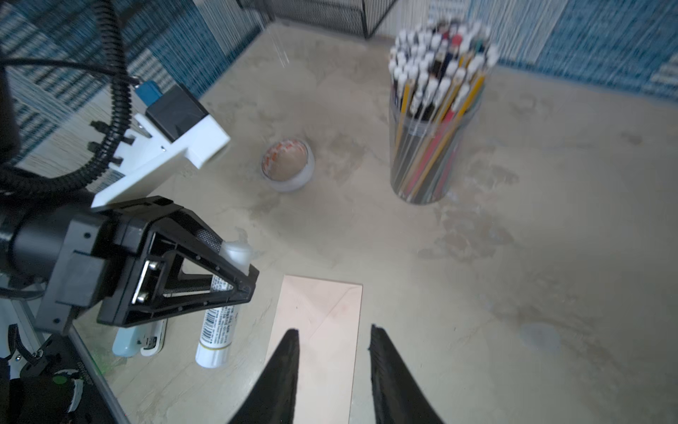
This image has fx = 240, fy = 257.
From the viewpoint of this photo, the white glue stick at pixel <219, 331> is 0.185 metres away.
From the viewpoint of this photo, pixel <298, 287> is 0.326 metres away.
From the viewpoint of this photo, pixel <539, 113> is 0.355 metres away.
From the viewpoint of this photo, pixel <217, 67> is 0.619 metres away.
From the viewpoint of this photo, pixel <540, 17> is 0.358 metres away.
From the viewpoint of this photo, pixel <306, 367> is 0.286 metres away.
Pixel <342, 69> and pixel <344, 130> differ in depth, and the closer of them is pixel <344, 130>.
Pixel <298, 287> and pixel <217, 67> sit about 0.590 metres from each other.
